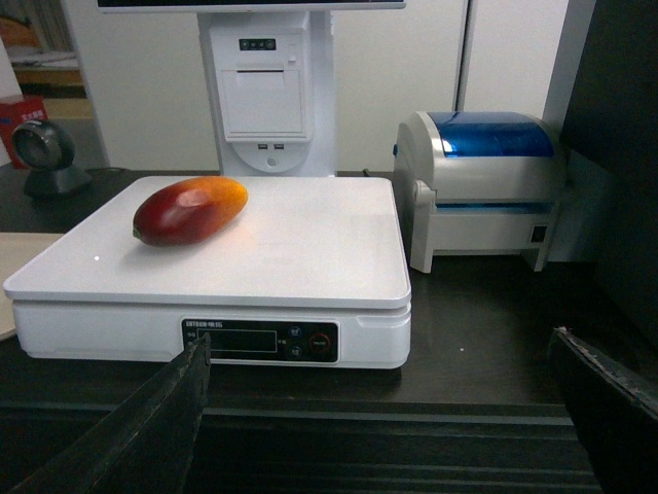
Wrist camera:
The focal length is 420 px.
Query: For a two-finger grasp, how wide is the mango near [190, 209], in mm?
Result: about 58 millimeters
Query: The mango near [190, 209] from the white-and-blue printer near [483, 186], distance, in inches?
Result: about 12.3 inches
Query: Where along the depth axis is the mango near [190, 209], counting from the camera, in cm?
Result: about 37.9 centimeters
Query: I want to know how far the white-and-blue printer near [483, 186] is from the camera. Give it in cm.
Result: about 46.7 centimeters
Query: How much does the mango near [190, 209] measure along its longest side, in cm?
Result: about 11.5 centimeters
